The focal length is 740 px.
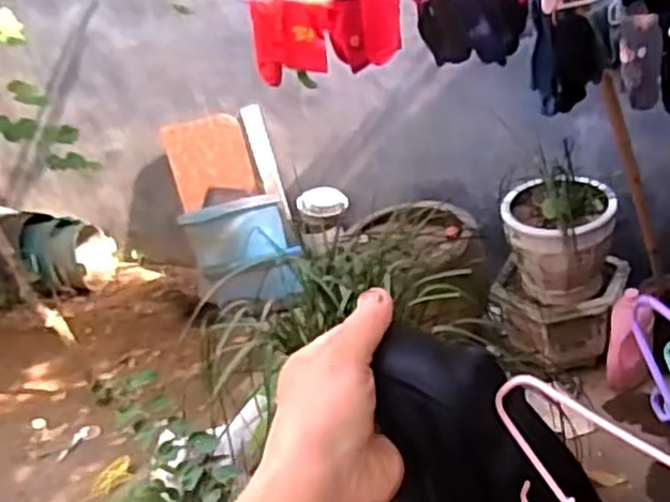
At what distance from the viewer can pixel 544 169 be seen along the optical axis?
2.263 m

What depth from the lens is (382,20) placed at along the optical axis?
155.2 cm

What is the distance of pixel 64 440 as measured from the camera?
2.496 m

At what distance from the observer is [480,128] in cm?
256.9

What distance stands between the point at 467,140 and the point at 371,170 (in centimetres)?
39.7

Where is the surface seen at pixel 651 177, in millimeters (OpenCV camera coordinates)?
(977, -241, 2203)

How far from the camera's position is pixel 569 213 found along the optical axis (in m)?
2.148

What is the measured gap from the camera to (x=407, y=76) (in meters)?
2.650

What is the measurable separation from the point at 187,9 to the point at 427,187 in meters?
0.919

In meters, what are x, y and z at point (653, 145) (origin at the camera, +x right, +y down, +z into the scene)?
(0.943, -0.324, 2.124)

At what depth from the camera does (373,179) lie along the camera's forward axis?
112.11 inches

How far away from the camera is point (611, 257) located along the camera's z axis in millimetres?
2312

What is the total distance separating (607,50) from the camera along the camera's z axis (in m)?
1.165

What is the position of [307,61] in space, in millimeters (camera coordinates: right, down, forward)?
(-30, -353, 1584)

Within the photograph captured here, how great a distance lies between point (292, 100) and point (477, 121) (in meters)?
0.648
